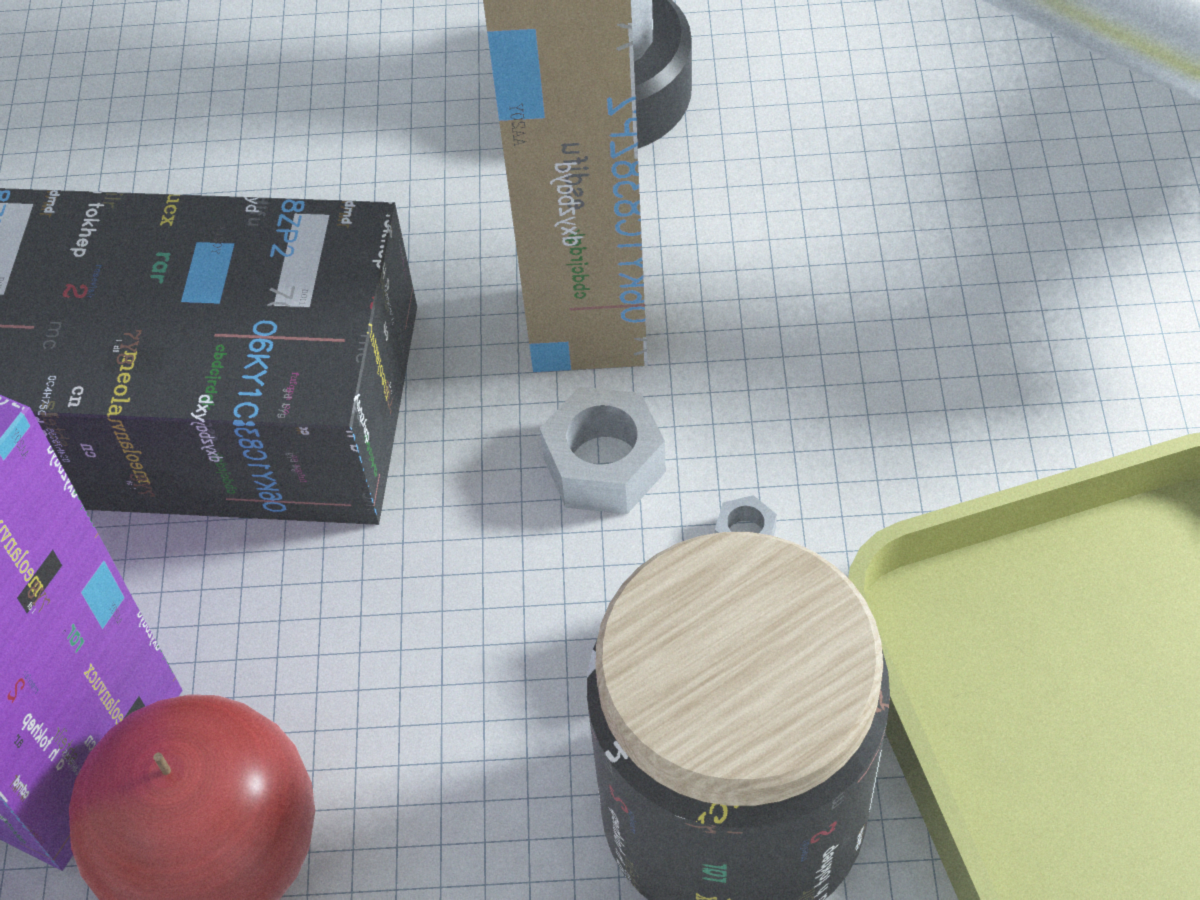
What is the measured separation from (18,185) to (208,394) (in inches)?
7.72

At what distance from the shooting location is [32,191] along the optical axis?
0.669 metres

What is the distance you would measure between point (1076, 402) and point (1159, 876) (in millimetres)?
179

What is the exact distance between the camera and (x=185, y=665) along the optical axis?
63.1cm

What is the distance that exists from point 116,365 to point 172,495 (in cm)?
5.4

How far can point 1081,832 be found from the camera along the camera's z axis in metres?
0.581

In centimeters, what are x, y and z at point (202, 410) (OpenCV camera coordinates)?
(-13.1, -1.3, 61.2)

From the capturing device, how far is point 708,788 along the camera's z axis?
48.4 cm

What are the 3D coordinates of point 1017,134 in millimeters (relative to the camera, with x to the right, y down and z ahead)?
(167, -126, 744)

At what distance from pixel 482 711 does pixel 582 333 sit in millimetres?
144

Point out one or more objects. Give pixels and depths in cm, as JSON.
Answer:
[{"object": "nut", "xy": [597, 422], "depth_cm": 66.6}]

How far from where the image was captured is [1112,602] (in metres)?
0.624

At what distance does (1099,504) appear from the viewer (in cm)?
64.4

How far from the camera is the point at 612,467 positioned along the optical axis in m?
0.642

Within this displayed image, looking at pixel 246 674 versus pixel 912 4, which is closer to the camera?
pixel 246 674

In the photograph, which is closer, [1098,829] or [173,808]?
[173,808]

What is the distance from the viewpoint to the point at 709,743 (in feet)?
1.599

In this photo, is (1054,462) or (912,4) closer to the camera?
(1054,462)
